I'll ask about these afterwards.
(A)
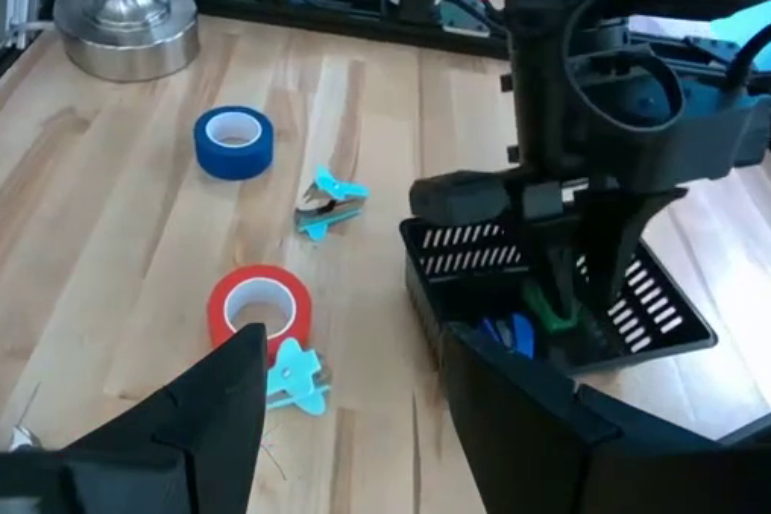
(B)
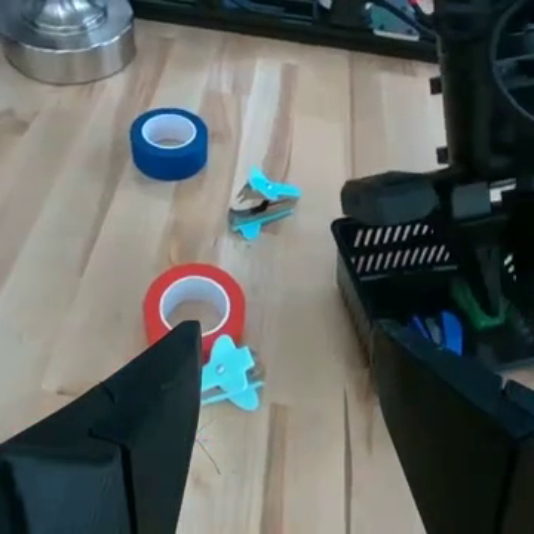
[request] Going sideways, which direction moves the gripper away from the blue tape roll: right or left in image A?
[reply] right
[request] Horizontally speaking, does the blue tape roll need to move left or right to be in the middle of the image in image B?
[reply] right
